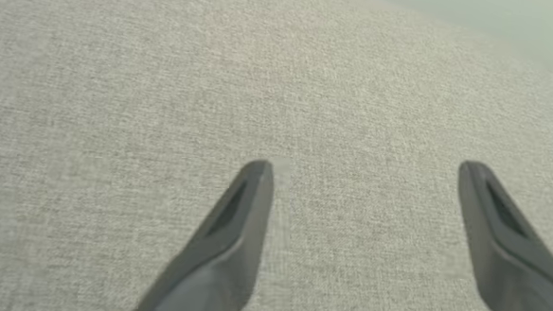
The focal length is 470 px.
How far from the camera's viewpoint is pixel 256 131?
226 millimetres

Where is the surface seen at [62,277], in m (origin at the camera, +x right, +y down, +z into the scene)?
(-0.069, 0.040, 0.162)

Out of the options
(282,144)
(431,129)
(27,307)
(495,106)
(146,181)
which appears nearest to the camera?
(27,307)

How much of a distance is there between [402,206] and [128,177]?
124 millimetres

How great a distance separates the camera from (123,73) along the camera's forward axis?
0.23 m

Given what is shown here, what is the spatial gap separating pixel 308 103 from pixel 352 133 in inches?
1.16

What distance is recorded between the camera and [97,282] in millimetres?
164

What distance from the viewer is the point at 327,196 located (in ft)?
0.70

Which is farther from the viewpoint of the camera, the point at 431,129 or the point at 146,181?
the point at 431,129

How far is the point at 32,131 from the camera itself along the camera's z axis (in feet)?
0.64

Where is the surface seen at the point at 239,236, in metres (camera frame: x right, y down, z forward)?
(-0.006, 0.014, 0.083)

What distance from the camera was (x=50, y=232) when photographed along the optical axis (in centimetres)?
17.0

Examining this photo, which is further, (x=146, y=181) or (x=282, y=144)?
(x=282, y=144)

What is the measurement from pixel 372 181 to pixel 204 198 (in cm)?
8.3

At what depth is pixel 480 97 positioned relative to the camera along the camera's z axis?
32.2 cm

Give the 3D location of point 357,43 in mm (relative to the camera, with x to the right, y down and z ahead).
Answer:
(57, -78, 317)

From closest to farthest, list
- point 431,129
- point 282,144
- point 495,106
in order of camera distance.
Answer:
point 282,144 < point 431,129 < point 495,106

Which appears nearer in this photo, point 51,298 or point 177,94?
point 51,298

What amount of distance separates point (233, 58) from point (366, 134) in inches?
3.32

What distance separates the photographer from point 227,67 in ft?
0.83

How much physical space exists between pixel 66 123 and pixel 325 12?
206 millimetres

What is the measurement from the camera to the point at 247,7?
305 mm
